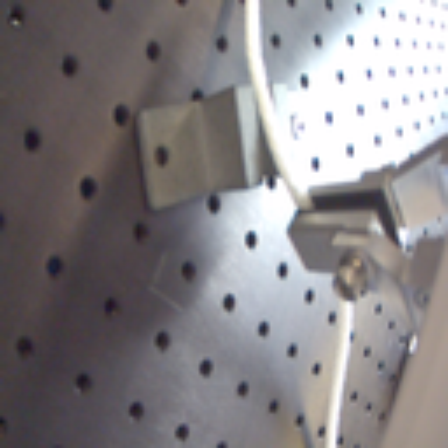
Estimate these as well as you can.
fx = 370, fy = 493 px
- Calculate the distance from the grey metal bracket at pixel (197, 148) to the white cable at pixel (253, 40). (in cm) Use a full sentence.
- Taking depth into account, the grey metal bracket at pixel (197, 148) and the white cable at pixel (253, 40) are 4.0 cm apart.
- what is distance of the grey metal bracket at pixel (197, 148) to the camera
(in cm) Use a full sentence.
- From where the picture was taken, the grey metal bracket at pixel (197, 148) is about 14.9 cm away.
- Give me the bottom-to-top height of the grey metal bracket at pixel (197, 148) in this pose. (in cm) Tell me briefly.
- The grey metal bracket at pixel (197, 148) stands 2.8 cm high.
